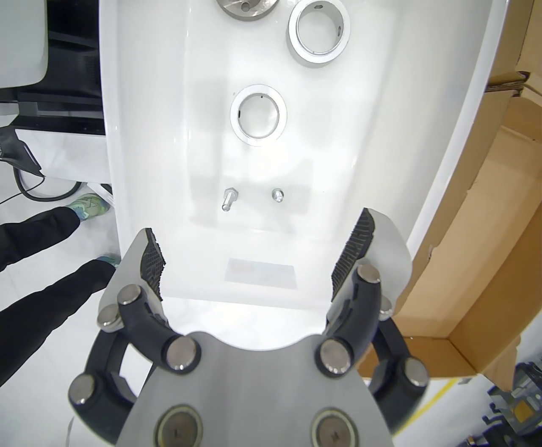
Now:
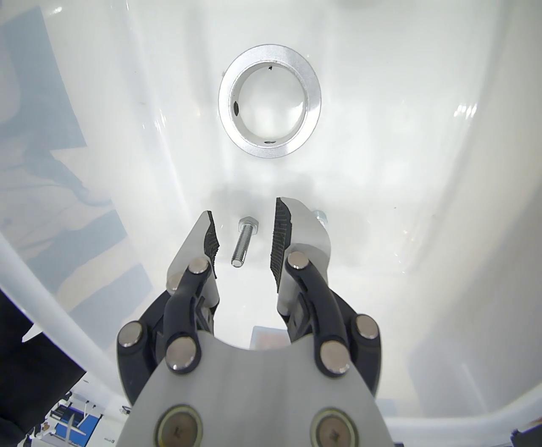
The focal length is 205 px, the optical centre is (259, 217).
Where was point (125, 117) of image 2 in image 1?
[160, 103]
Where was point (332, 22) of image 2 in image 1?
[296, 83]
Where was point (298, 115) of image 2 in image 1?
[273, 125]
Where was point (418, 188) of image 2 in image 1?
[335, 181]
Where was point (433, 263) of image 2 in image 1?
[345, 236]
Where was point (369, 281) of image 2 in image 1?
[306, 247]
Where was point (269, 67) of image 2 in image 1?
[261, 96]
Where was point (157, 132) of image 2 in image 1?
[180, 117]
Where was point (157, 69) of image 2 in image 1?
[193, 80]
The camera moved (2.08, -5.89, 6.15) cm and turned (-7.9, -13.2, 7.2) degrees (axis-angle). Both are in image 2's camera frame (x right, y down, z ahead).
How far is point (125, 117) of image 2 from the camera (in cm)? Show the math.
Match in image 1: (160, 103)
Lens distortion: small
Without the rotation = (160, 103) rotated by (7.9, 13.2, -7.2) degrees = (193, 86)
Disparity in x = 193 - 125 = 68 px
Pixels from centre = 193 - 259 = -66 px
Depth = (focal length * move right - pixels from centre * move ahead) / disparity = (205 * 2.08 - (-66) * 6.15) / 68 = (426.4 - (-405.9)) / 68 = 832.3 / 68 = 12.2 cm
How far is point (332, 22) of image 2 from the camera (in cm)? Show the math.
Match in image 1: (296, 83)
Lens distortion: too large to triangulate
Depth: about 8.5 cm
